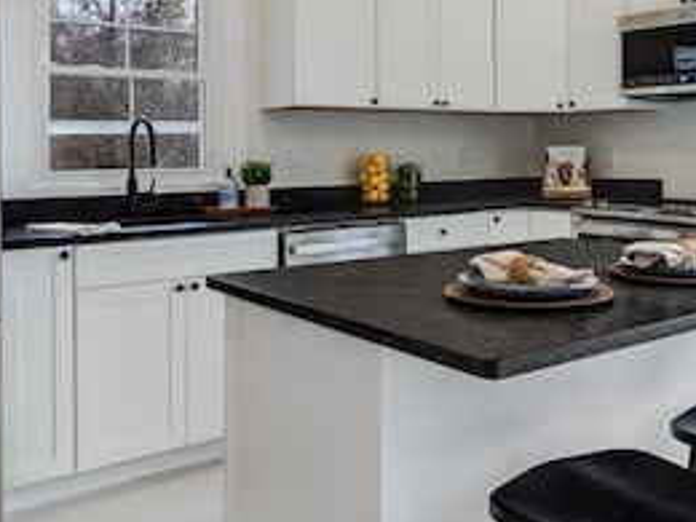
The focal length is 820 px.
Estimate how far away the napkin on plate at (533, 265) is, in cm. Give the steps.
Opposite edges: (469, 262), (595, 275)
Actual span ~ 25.0 cm
Span in the image = sqrt((595 - 469)**2 + (275 - 262)**2) = 127 px
Distance = focal length * actual span / span in the image = 820 * 25.0 / 127 = 161.4 cm
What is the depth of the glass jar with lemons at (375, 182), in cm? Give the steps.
Opposite edges: (373, 152), (377, 206)
Actual span ~ 28.1 cm
Span in the image = sqrt((377 - 373)**2 + (206 - 152)**2) = 54 px
Distance = focal length * actual span / span in the image = 820 * 28.1 / 54 = 426.7 cm
